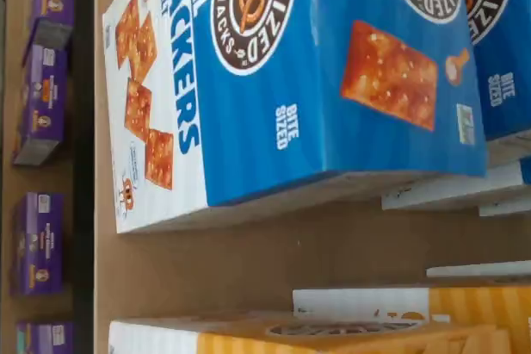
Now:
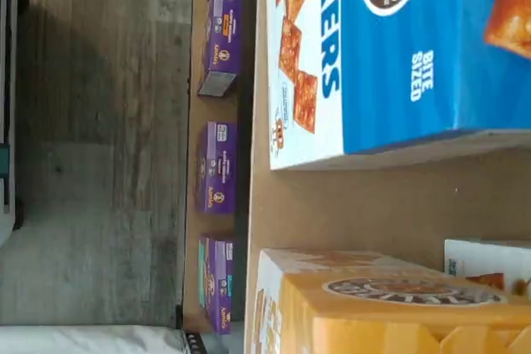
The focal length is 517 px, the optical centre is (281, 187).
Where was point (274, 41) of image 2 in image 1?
[118, 103]
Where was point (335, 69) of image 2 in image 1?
[193, 125]
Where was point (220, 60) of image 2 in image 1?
[40, 127]
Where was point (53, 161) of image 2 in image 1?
out of view
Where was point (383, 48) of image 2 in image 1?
[244, 104]
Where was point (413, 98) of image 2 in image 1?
[280, 147]
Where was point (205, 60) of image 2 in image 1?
[21, 128]
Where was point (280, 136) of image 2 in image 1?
[129, 197]
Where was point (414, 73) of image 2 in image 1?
[279, 125]
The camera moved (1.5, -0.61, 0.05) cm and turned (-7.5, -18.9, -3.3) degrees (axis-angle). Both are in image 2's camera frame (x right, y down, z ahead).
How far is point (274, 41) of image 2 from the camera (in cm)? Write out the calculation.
Match in image 1: (118, 103)
Lens distortion: small
Without the rotation = (118, 103) rotated by (7.5, 18.9, 3.3) degrees = (299, 32)
Shift in x = 299 - 274 = 25 px
Pixels from centre = 299 - 281 = 18 px
Depth = (focal length × move right - pixels from centre × move ahead) / shift = (517 × 1.5 - 18 × 0.05) / 25 = (775.5 - 0.9) / 25 = 774.6 / 25 = 31.0 cm
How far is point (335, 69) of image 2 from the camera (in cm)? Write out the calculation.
Match in image 1: (193, 125)
Lens distortion: small
Without the rotation = (193, 125) rotated by (7.5, 18.9, 3.3) degrees = (371, 54)
Shift in x = 371 - 335 = 36 px
Pixels from centre = 371 - 281 = 90 px
Depth = (focal length × move right - pixels from centre × move ahead) / shift = (517 × 1.5 - 90 × 0.05) / 36 = (775.5 - 4.5) / 36 = 771 / 36 = 21.4 cm
